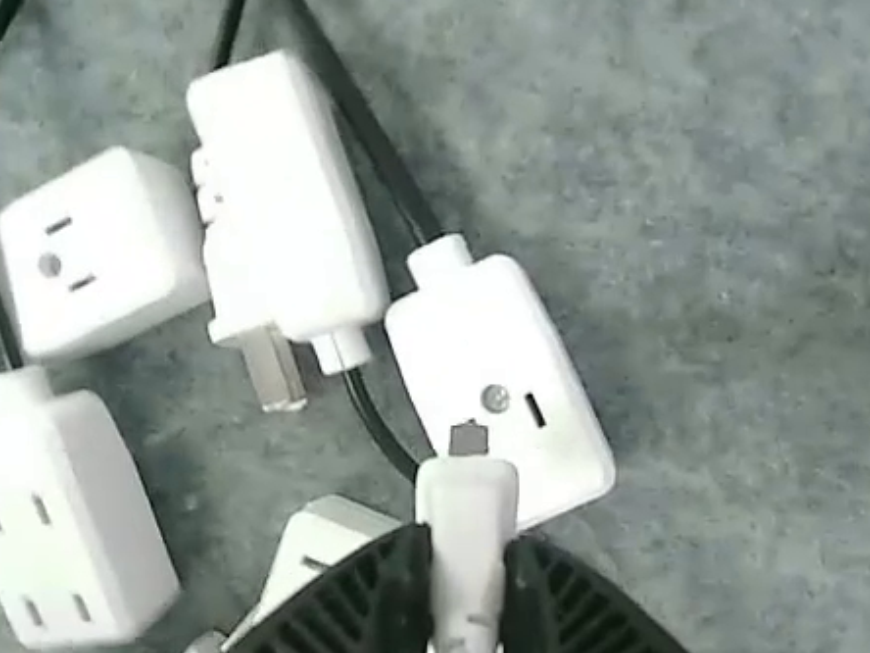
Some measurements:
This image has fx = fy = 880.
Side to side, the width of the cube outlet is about 5 centimetres.
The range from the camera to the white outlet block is 17 centimetres.
